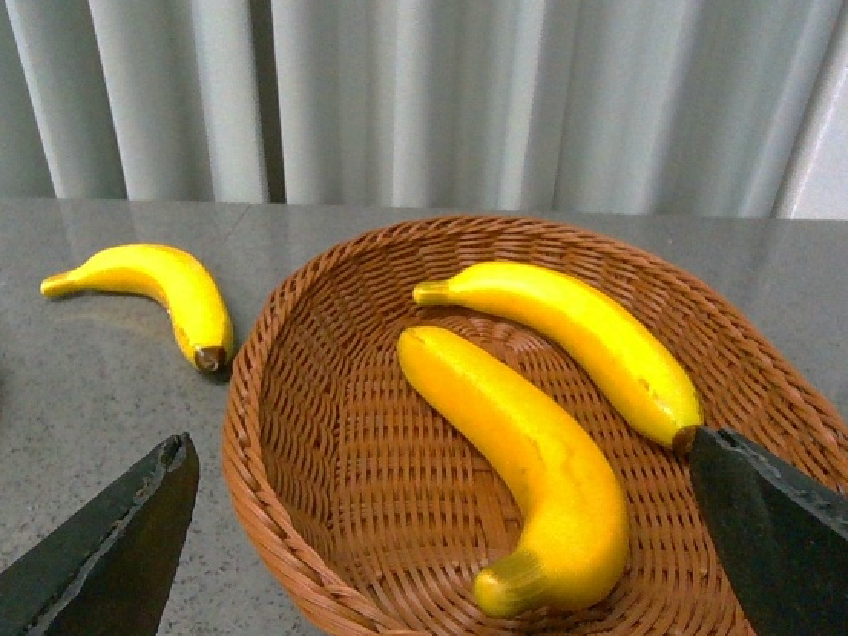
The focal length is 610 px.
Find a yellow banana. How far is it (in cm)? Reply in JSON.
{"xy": [640, 377], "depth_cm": 30.5}
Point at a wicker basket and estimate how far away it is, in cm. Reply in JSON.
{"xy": [370, 508], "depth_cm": 26.8}
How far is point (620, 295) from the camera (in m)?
0.389
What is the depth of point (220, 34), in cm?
57.7
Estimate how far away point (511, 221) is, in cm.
42.1
